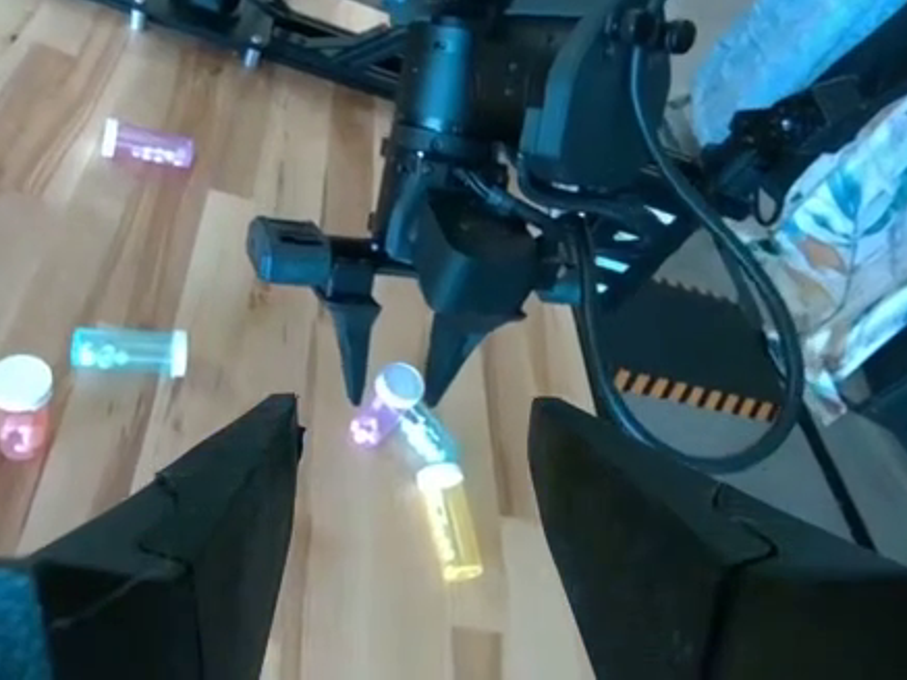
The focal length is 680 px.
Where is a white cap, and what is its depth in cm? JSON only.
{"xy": [17, 386], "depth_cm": 30.3}
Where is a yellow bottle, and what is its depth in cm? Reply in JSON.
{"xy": [436, 475], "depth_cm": 41.2}
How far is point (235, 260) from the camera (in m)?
0.478
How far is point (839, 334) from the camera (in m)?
2.425
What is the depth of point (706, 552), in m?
0.062
